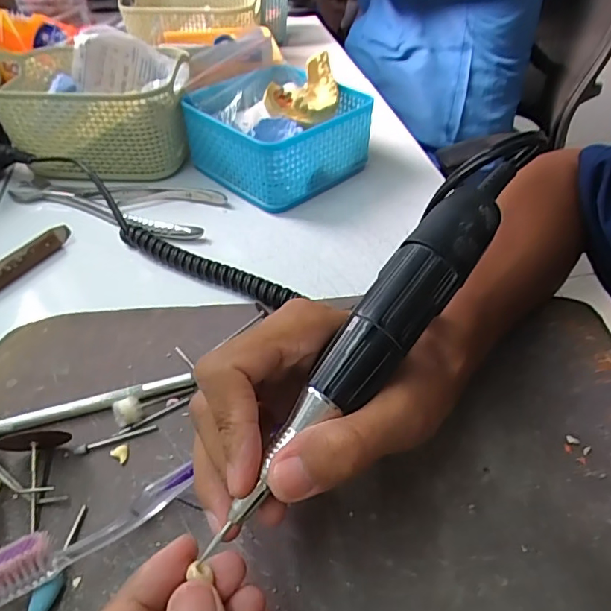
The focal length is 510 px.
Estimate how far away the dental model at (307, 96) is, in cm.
46.2
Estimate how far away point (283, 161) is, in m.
0.433
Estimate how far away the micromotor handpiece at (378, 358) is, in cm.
19.5
